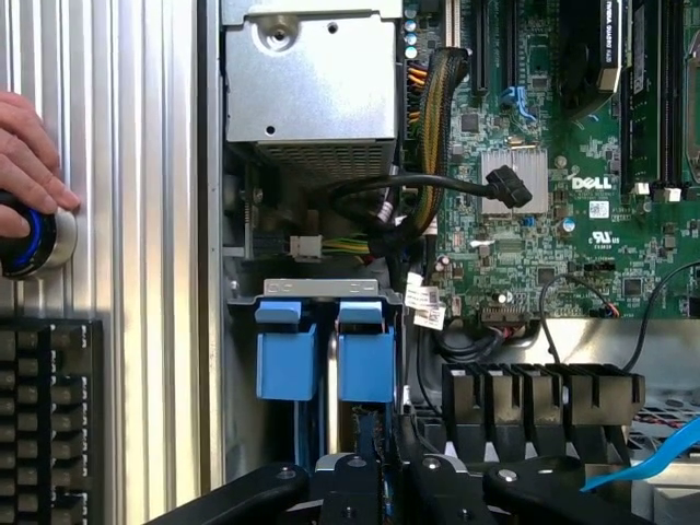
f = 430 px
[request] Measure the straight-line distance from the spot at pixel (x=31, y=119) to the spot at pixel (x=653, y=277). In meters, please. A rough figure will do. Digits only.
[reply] 0.45
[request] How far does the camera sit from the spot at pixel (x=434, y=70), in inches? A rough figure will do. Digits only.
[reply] 9
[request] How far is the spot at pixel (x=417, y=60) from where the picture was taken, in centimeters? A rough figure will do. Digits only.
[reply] 29
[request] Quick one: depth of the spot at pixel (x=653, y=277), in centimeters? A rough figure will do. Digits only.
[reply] 29
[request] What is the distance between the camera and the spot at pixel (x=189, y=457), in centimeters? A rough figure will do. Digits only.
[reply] 33
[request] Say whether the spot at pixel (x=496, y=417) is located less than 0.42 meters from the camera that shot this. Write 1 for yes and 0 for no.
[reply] 1
